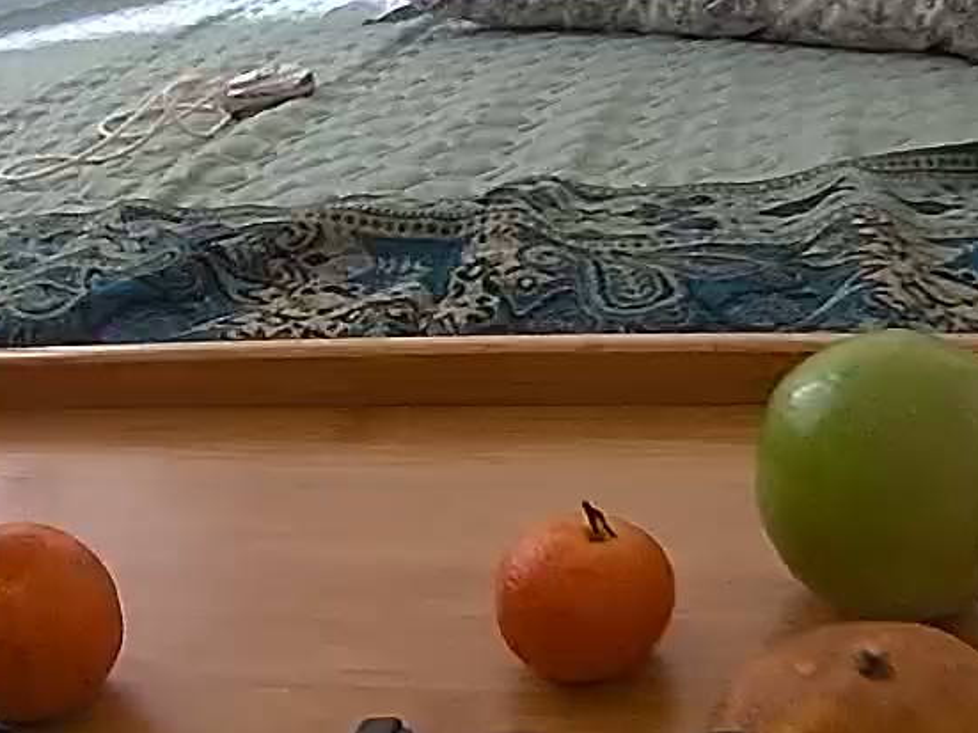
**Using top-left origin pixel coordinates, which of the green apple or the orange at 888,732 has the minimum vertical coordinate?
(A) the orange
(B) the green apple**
B

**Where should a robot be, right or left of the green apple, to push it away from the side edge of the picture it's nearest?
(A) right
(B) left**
A

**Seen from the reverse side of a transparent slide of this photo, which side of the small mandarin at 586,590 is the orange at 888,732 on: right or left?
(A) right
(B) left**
B

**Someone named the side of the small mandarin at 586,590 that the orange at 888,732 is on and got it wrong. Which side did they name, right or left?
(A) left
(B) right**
A

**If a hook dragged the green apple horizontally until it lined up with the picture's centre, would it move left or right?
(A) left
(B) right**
A

